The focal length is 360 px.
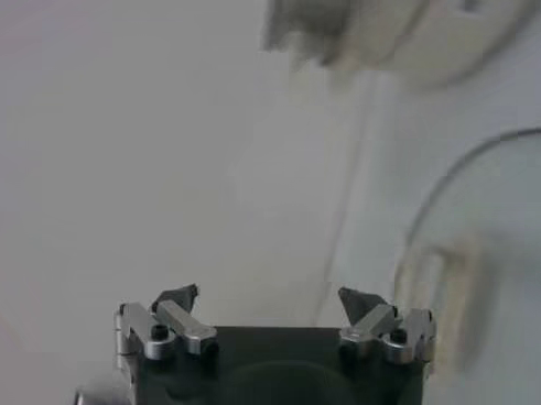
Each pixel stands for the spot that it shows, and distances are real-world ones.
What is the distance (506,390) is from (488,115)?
0.769ft

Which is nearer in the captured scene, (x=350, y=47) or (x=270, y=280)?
(x=350, y=47)

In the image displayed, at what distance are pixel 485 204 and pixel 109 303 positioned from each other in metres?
0.68

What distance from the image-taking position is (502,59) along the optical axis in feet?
1.11

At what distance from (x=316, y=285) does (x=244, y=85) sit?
41.8cm

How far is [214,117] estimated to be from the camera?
2.297 ft

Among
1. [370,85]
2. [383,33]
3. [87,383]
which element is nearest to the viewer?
[383,33]

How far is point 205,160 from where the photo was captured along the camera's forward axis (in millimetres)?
706

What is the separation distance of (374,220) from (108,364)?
612 mm

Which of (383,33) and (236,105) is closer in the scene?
(383,33)

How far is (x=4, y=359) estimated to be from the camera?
72.8 centimetres

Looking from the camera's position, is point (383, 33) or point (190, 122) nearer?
point (383, 33)

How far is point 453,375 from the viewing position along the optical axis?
333mm

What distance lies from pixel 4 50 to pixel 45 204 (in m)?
0.30

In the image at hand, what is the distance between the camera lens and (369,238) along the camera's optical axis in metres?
0.57

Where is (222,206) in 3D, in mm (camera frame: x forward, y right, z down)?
(715, -96, 8)

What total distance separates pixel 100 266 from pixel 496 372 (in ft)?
2.22

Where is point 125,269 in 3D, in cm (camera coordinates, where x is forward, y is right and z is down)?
(72.0, -29.5, 13.5)

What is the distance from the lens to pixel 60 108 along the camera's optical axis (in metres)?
0.69

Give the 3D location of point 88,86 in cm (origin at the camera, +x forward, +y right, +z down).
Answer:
(68.8, -35.3, -22.5)

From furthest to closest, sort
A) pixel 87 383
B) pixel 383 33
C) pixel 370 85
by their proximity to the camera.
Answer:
pixel 87 383 > pixel 370 85 > pixel 383 33

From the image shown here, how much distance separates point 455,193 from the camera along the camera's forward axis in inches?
14.93

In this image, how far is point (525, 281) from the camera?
277mm
